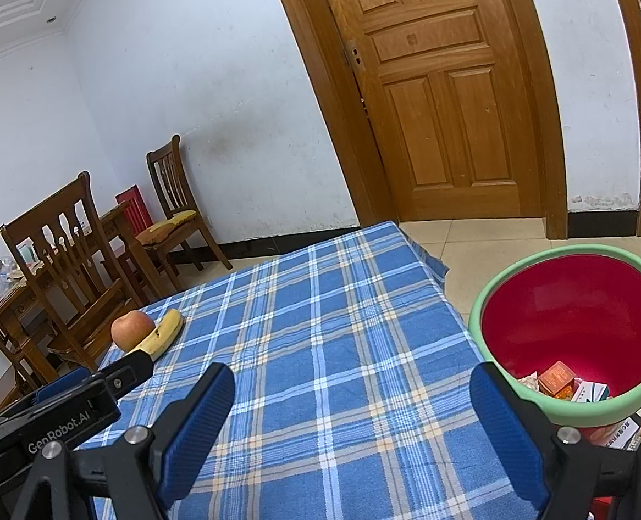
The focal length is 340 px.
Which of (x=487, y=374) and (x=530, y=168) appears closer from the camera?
(x=487, y=374)

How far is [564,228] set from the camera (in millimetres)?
1153

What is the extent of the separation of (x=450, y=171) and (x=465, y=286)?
2.105 ft

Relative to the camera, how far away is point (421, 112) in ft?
4.705

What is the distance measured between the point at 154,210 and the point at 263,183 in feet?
3.585

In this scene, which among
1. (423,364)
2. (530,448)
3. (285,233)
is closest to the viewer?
(530,448)

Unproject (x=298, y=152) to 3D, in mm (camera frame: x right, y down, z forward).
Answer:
(-112, -525, 1600)

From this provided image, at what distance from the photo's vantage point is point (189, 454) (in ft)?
0.248

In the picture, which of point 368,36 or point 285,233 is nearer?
point 368,36

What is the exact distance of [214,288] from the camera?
0.584 metres

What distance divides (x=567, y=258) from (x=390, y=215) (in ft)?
4.571

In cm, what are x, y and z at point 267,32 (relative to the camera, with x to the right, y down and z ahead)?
(-26.4, -105.0, 128.6)

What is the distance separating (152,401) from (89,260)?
94.5 centimetres

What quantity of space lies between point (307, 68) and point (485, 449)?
1.497 m

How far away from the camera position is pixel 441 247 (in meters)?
1.480

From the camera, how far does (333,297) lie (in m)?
0.431

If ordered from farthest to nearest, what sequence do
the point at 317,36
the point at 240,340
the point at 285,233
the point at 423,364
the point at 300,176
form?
the point at 285,233, the point at 300,176, the point at 317,36, the point at 240,340, the point at 423,364

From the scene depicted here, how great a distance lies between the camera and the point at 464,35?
43.96 inches

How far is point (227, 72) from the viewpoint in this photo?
149.5 centimetres

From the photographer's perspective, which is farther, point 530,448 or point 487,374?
point 487,374

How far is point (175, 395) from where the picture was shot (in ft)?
1.186

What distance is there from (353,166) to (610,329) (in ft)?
4.280

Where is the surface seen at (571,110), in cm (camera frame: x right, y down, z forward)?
(91.0, -57.8, 90.3)
